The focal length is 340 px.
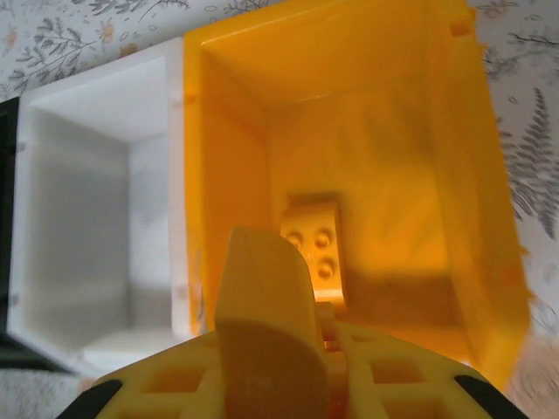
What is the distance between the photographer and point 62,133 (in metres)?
0.223

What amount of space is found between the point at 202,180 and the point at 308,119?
0.091 metres

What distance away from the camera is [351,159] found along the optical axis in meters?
0.204

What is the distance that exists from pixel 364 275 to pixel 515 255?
0.092 m

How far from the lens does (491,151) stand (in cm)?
11.5

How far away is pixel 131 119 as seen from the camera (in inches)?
9.02

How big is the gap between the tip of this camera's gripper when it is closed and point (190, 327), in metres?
0.067

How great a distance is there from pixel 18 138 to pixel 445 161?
0.243 metres

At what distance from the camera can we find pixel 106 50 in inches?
11.79

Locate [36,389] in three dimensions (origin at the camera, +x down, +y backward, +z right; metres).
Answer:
(0.151, -0.282, -0.205)

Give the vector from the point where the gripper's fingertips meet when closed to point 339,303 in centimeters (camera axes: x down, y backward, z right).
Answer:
(1.5, -9.0, 3.0)

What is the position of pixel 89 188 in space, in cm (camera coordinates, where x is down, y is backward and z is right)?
(-1.4, -23.6, -13.4)

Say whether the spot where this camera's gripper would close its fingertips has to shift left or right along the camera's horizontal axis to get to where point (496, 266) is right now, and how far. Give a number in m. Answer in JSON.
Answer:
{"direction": "right", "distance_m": 0.069}

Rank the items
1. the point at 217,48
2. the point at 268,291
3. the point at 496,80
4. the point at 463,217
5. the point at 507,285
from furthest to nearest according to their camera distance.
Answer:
the point at 496,80 > the point at 217,48 > the point at 463,217 > the point at 507,285 > the point at 268,291

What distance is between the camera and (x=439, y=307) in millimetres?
179

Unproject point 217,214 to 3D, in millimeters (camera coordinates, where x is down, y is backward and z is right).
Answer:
(2, -162, -31)

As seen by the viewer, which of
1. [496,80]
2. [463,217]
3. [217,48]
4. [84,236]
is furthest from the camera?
[84,236]

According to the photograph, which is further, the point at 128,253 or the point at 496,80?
the point at 128,253

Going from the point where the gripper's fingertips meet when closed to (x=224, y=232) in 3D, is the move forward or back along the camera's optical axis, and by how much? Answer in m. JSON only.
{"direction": "forward", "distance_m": 0.072}

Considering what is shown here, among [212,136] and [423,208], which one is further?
[423,208]

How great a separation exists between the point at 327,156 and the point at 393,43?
7.2 centimetres

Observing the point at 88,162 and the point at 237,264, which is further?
the point at 88,162

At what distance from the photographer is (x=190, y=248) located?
0.150 m

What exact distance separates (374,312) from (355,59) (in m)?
0.136

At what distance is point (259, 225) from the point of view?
20.0 centimetres

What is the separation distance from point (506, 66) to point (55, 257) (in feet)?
0.934

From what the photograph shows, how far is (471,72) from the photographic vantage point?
12.0 centimetres
